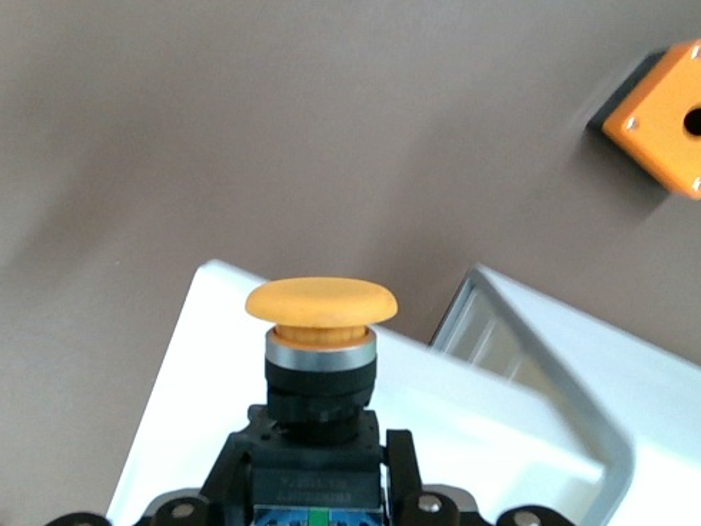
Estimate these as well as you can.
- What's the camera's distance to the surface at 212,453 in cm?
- About 26.0 centimetres
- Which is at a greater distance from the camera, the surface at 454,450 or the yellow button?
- The surface at 454,450
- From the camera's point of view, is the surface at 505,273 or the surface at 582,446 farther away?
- The surface at 505,273
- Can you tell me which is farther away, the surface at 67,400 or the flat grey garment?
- Not in this picture
